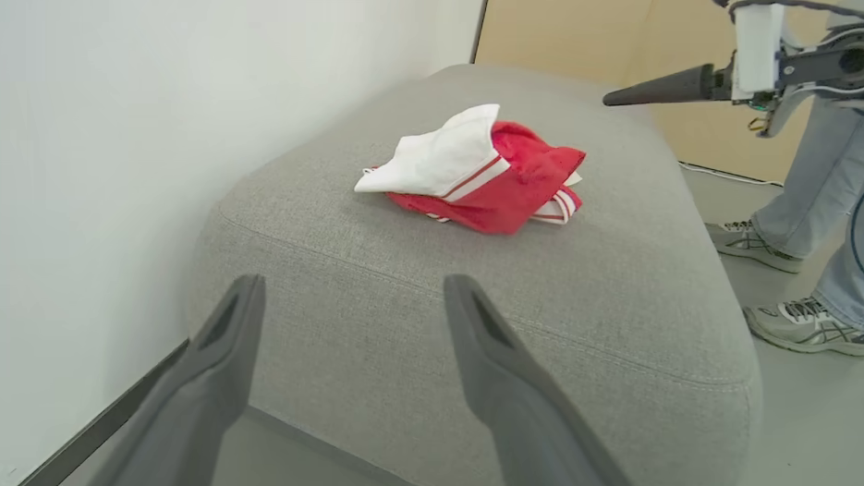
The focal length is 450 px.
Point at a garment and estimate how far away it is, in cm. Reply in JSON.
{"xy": [478, 175], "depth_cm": 35.7}
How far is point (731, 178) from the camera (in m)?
1.61
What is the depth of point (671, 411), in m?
0.33
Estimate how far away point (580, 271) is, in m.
0.38
